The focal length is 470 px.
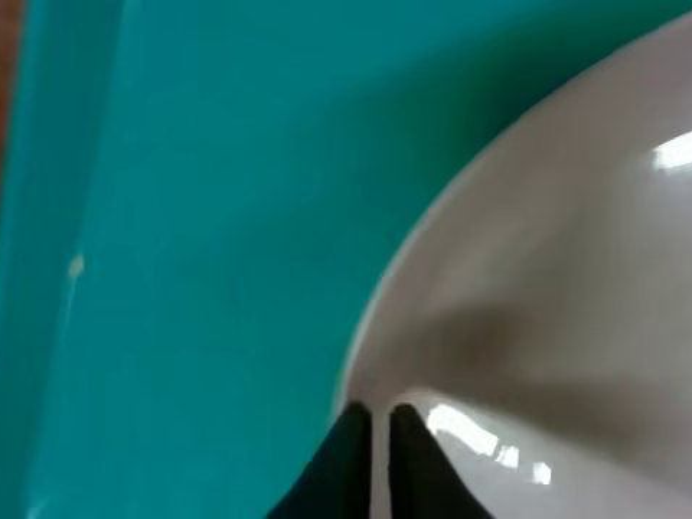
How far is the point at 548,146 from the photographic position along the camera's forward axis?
91mm

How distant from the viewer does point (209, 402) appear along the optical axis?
0.471 feet

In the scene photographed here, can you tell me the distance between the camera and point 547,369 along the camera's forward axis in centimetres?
10.0

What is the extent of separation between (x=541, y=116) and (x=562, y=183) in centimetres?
1.4

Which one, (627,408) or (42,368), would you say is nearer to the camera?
(627,408)

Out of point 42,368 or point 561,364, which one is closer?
point 561,364

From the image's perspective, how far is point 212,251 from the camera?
0.131 m

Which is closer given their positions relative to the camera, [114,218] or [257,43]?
[257,43]

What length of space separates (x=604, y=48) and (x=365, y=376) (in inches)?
3.48

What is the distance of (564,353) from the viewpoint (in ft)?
0.320

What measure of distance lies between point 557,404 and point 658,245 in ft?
0.132

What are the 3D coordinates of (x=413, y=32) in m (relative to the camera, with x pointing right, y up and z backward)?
(0.014, 0.048, -0.098)

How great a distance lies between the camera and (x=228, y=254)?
12.9cm

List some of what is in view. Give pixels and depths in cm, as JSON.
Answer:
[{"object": "plate", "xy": [642, 290], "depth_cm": 9.0}]

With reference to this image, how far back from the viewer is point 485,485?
0.110 meters

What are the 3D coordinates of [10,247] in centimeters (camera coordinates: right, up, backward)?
(-9.9, 0.4, -14.5)

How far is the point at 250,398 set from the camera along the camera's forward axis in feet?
0.449

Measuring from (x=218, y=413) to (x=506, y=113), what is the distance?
4.54 inches
